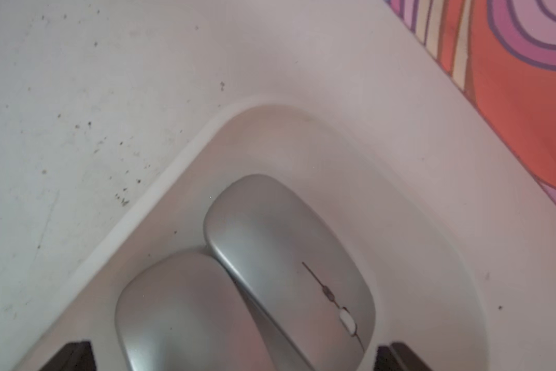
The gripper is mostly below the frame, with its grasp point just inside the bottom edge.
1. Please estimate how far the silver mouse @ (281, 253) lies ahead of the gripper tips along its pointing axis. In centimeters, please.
8.0 cm
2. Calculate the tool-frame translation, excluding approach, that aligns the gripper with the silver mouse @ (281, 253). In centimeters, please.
1.9 cm to the right; 3.1 cm down
